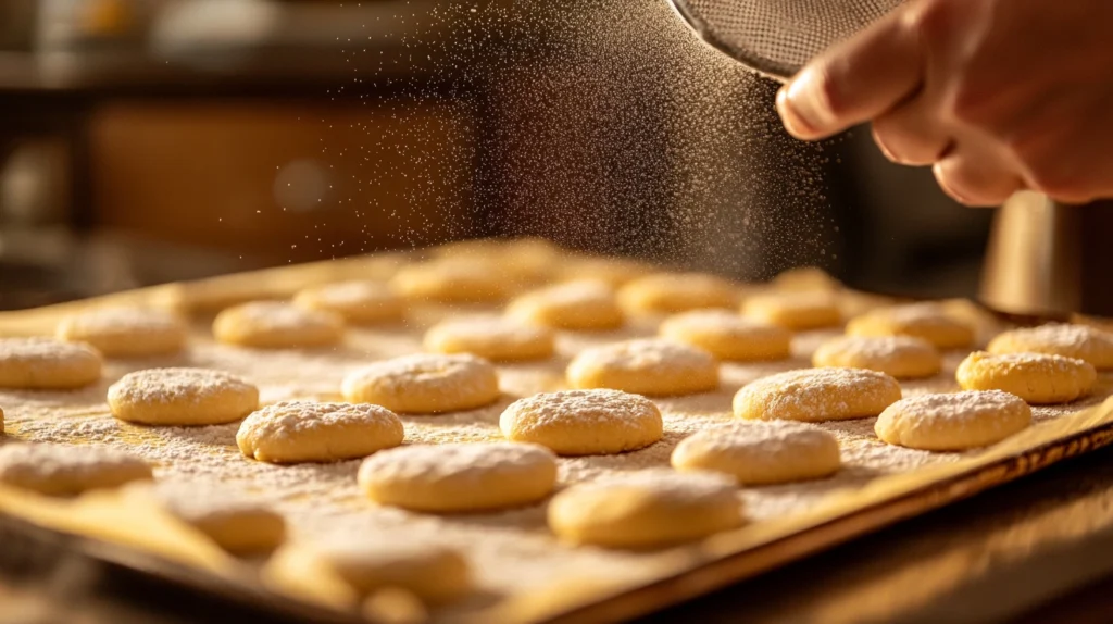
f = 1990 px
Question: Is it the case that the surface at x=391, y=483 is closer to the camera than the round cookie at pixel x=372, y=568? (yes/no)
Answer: no

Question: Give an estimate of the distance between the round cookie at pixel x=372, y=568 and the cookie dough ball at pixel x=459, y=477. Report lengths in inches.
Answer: about 3.3 in

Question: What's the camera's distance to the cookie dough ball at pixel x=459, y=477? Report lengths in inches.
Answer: about 21.3 in

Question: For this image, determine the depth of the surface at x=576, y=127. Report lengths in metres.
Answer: about 0.726 m

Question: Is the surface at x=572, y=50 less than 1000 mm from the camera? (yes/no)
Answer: yes

